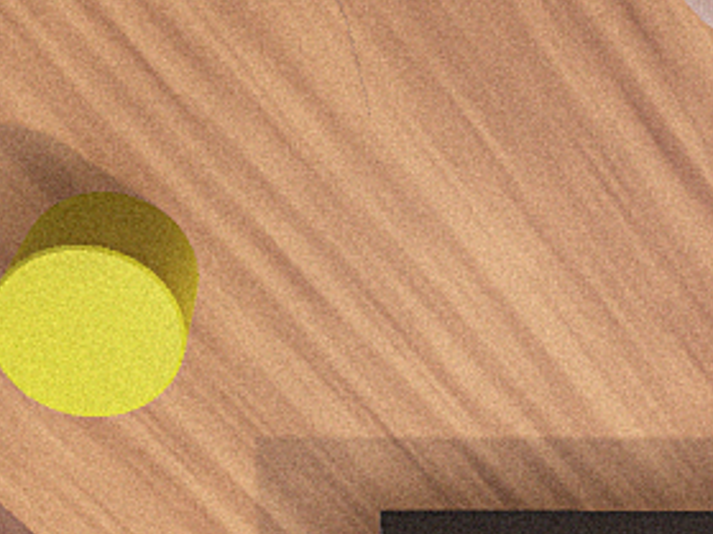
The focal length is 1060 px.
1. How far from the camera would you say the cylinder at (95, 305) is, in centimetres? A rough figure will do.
That's 20 cm.
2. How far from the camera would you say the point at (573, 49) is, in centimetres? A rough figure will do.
That's 21 cm.
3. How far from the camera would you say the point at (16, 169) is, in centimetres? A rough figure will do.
That's 22 cm.
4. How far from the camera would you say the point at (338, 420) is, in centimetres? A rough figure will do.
That's 25 cm.
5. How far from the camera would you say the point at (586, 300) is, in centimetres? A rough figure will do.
That's 23 cm.
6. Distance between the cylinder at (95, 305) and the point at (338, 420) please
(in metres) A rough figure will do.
Just about 0.07 m.
